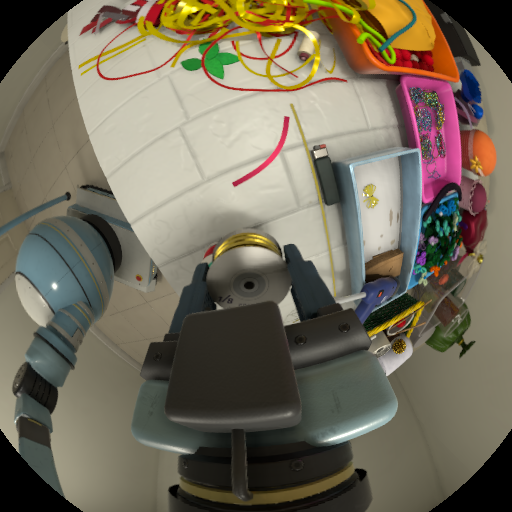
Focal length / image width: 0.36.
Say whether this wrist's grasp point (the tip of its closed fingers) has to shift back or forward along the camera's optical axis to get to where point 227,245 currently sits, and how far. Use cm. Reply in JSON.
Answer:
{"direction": "back", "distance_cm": 2.1}

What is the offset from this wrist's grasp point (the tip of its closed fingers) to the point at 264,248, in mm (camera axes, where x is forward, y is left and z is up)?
(-36, -12, 15)

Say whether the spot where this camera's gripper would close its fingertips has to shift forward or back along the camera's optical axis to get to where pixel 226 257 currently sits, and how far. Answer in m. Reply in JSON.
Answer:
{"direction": "back", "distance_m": 0.036}

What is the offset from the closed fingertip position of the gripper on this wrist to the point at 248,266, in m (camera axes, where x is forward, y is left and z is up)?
(-0.031, -0.002, 0.002)

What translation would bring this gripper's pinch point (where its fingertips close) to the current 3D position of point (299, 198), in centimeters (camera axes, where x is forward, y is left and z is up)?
(6.6, -6.2, 8.2)

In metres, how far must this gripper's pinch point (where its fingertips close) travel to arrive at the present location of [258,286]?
0.027

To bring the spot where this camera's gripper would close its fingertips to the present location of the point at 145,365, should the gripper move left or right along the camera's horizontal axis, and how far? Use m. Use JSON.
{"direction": "left", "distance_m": 0.042}

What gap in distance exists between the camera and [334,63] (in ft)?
0.420

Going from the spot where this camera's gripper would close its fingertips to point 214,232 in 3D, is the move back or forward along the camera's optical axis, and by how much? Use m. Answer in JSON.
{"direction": "forward", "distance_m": 0.080}

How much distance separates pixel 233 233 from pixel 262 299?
5.7 centimetres

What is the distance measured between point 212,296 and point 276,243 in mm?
68

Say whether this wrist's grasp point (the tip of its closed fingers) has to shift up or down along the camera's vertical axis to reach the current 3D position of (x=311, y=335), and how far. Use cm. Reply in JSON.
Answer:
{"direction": "down", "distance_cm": 2.0}

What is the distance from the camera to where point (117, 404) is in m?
1.134

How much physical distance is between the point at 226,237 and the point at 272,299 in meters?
0.062

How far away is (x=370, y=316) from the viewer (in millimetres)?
305

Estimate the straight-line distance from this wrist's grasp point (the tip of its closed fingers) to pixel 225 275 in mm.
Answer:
33

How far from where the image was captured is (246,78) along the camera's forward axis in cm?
14.4

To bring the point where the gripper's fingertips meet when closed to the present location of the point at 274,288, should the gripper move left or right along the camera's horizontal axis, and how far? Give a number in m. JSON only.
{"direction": "right", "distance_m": 0.021}

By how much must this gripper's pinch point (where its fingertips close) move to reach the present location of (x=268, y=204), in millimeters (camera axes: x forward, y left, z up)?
(67, -22, 73)

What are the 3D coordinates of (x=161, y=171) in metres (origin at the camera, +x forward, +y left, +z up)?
(0.191, 0.115, 0.103)
